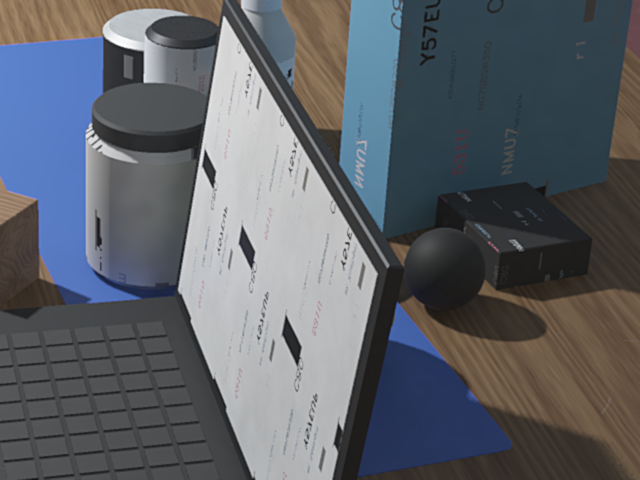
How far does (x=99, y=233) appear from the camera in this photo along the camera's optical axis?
3.827 feet

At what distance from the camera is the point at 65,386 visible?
1047mm

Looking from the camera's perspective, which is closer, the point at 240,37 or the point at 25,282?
the point at 240,37

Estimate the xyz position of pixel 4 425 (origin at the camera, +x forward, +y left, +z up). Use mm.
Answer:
(1009, 175, -103)

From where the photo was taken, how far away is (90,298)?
1163 mm

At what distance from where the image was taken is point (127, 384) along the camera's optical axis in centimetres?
105.3

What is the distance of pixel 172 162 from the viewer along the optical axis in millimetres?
1131

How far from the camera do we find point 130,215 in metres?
1.15

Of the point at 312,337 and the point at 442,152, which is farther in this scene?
the point at 442,152

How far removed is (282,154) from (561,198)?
1.451ft

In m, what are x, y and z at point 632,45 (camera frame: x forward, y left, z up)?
(4.108, -0.706, 0.439)

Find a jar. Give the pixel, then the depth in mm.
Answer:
(141, 181), 1134 mm

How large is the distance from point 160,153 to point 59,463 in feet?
0.77

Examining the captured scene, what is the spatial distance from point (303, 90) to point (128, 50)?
0.822 feet

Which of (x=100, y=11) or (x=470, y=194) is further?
(x=100, y=11)

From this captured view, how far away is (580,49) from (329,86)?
0.27 m

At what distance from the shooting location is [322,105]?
1.46 metres

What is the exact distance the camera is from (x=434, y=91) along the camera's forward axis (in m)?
1.23
